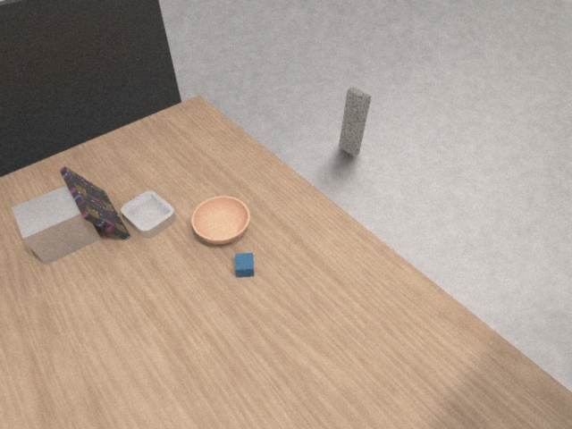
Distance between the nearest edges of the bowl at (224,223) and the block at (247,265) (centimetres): 2.4cm
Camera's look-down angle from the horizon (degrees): 50°
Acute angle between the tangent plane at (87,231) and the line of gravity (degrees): 0°
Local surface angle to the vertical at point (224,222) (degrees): 89°
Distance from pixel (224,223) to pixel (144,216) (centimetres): 13.9cm
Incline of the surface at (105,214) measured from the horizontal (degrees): 66°
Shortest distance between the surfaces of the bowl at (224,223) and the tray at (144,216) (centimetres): 4.0cm
